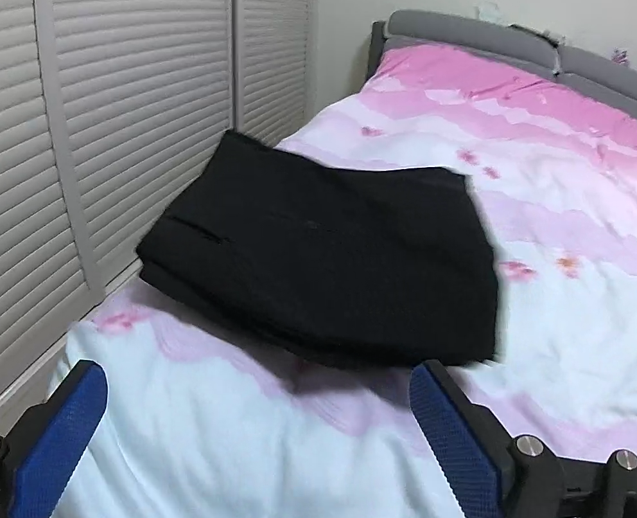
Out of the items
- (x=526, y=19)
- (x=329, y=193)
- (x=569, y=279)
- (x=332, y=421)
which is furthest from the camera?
(x=526, y=19)

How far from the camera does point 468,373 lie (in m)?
0.313

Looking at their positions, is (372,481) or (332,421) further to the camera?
(332,421)

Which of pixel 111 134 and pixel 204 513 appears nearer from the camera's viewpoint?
pixel 204 513

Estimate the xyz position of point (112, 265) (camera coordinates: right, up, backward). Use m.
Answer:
(-0.584, -0.021, -1.007)

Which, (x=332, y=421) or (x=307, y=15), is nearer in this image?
(x=332, y=421)

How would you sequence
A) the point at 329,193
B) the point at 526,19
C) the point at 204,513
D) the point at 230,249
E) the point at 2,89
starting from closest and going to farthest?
the point at 204,513, the point at 230,249, the point at 329,193, the point at 2,89, the point at 526,19

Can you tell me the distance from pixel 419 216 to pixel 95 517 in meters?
0.350

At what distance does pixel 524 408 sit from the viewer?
289mm

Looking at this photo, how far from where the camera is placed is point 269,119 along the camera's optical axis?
1.799 meters

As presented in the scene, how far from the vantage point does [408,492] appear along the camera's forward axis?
214 mm

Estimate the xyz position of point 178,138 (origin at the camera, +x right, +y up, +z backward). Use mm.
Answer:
(-446, 395, -1178)

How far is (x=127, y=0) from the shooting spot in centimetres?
76.3

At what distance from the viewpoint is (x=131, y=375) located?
0.229 metres

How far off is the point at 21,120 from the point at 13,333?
47.7cm

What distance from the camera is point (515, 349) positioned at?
335mm

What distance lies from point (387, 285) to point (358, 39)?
6.978ft

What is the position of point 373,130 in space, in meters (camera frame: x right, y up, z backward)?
(0.117, 0.260, -0.770)

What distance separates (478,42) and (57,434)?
80.02 inches

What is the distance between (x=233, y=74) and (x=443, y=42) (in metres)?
1.024

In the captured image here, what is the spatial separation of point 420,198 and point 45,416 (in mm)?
375

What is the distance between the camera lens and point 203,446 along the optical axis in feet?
0.717

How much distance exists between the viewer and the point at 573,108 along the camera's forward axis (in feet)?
3.872
